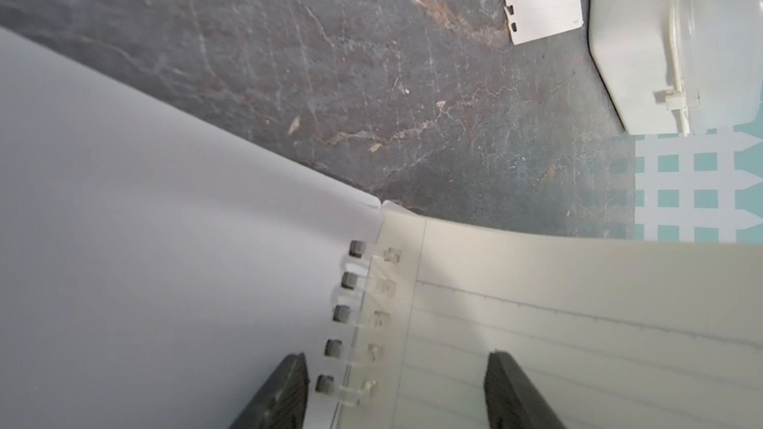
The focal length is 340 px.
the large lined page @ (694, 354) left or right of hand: right
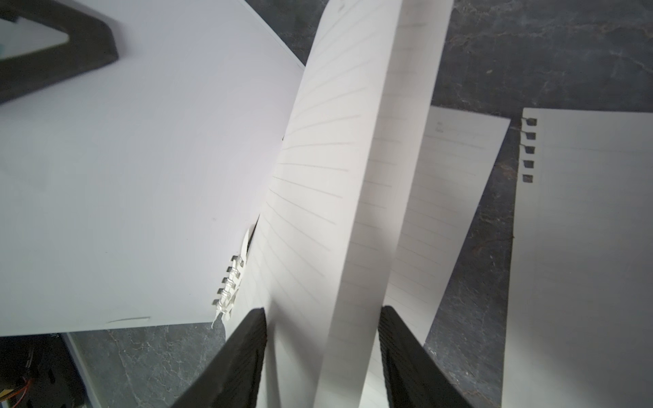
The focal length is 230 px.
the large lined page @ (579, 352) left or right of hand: right
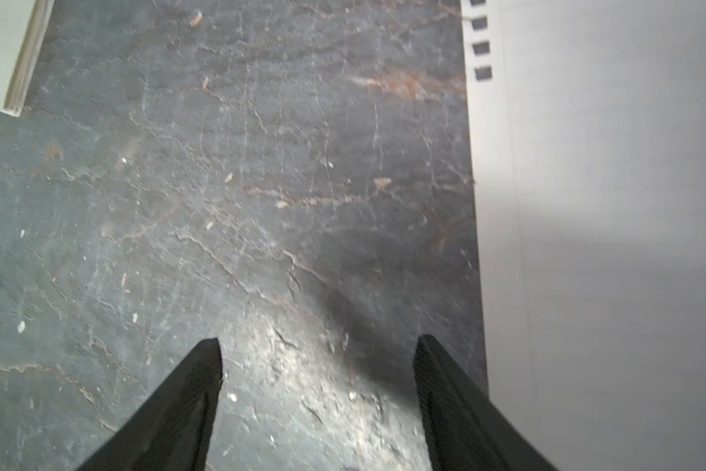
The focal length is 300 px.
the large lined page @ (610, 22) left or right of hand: right
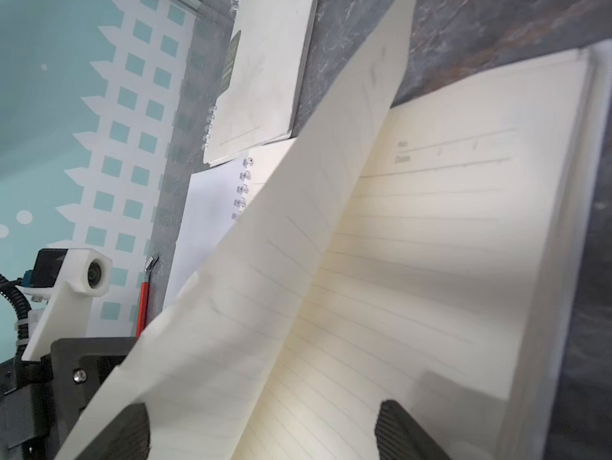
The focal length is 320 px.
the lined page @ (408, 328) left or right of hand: right
